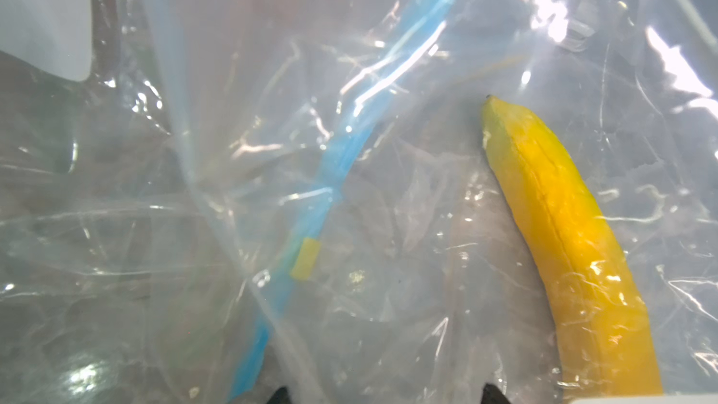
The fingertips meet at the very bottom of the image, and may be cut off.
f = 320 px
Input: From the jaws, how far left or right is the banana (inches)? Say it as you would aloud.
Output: three inches to the right
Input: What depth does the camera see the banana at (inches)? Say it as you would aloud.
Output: five inches
